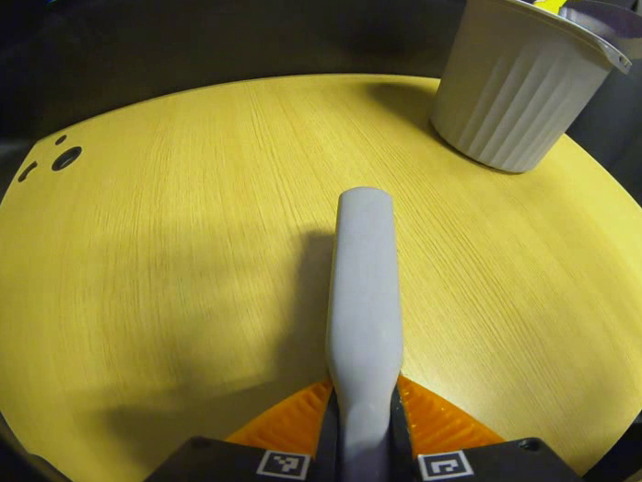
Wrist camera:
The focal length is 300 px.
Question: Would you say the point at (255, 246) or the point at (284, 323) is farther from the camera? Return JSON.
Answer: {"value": "point at (255, 246)"}

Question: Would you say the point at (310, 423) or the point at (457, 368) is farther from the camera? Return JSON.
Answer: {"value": "point at (457, 368)"}

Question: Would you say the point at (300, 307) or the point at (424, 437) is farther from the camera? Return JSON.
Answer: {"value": "point at (300, 307)"}

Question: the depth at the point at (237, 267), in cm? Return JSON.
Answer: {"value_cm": 21.2}

